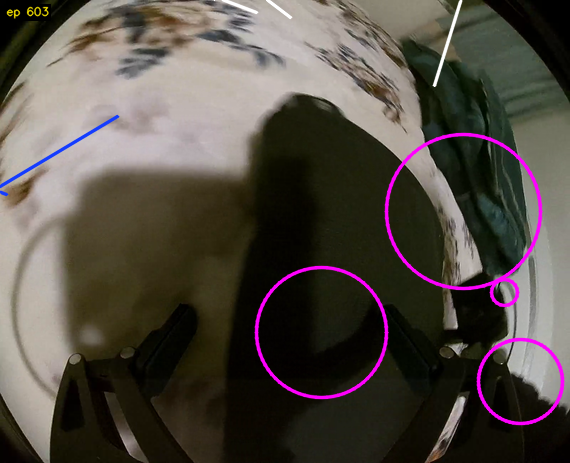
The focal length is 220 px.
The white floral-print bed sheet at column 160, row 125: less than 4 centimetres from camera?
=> nope
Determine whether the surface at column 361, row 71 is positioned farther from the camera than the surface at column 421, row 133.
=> nope
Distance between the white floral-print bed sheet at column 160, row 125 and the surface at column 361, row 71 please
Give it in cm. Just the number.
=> 33.0
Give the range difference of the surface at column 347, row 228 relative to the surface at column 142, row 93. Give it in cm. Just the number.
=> 5.2
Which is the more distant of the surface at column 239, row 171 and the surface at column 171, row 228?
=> surface at column 239, row 171
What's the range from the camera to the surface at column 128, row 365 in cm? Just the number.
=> 5.2
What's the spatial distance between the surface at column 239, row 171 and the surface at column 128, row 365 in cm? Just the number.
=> 10.0
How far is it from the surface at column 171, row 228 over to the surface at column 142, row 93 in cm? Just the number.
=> 7.5
